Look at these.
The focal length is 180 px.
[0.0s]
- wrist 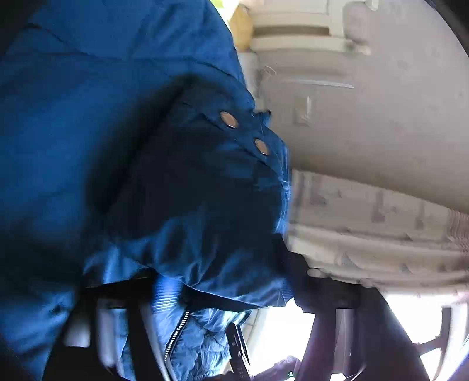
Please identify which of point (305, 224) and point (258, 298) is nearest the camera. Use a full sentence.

Between point (305, 224) and point (258, 298), the lens is nearest to point (258, 298).

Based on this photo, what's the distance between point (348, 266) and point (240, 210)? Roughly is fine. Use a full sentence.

A straight line from point (348, 266) to point (240, 210) would be 73 centimeters long.

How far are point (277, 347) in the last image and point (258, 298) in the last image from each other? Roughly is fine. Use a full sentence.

The 3D distance between point (277, 347) in the last image and point (258, 298) in the last image comes to 75 centimeters.

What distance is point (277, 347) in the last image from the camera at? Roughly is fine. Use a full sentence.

Point (277, 347) in the last image appears at a camera distance of 54 centimeters.

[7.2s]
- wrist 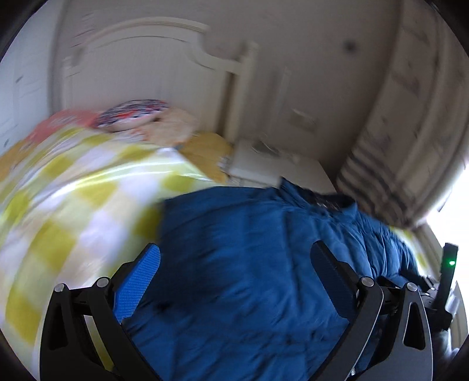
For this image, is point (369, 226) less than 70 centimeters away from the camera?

yes

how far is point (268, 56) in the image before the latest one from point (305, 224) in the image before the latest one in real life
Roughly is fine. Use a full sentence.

From point (305, 224) in the image before the latest one to point (268, 56) in the image before the latest one it is 84 centimeters.

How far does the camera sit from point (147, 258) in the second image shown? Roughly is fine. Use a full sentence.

From where the picture was taken, point (147, 258) in the second image shown is about 9 centimeters away.

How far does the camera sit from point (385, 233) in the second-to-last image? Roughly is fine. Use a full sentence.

The depth of point (385, 233) in the second-to-last image is 71 centimeters.

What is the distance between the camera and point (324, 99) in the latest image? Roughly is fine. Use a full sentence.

From the lens, point (324, 99) in the latest image is about 81 centimeters away.

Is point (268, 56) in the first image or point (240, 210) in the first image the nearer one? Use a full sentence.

Of point (240, 210) in the first image and point (268, 56) in the first image, the one nearer the lens is point (240, 210) in the first image.

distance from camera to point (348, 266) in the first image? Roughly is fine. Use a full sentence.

From where the picture was taken, point (348, 266) in the first image is about 59 centimeters away.

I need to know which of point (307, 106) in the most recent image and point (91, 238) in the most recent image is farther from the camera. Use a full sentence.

Between point (307, 106) in the most recent image and point (91, 238) in the most recent image, the greater distance from the camera belongs to point (307, 106) in the most recent image.

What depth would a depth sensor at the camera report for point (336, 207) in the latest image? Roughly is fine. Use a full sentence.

In camera coordinates, point (336, 207) in the latest image has a depth of 30 centimeters.

